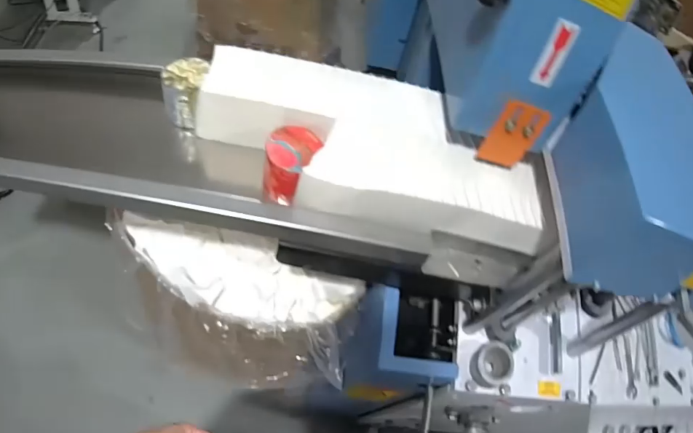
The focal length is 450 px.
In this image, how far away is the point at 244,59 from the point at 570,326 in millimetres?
823

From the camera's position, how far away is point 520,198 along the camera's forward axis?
0.650 m

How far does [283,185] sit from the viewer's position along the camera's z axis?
2.143 feet

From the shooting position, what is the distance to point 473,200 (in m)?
0.625

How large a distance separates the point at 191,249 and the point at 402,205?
466mm

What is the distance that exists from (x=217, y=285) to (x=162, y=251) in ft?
0.456

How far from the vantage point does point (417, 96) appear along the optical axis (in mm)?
697

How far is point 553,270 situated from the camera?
1.899 feet

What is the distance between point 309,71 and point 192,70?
0.188m

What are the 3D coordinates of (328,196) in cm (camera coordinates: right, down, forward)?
(-2.4, -2.8, 61.9)

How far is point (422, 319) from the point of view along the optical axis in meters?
1.135

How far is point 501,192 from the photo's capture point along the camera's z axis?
649 mm

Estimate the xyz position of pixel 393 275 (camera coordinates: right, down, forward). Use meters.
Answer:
(0.081, 0.099, 0.759)

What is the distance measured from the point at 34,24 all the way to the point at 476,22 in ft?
8.064

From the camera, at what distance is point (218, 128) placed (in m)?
0.694

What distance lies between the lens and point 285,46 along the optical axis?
174.8cm

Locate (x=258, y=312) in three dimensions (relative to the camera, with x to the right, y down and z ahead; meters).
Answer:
(-0.163, 0.180, 0.818)

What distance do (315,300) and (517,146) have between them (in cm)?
48.3
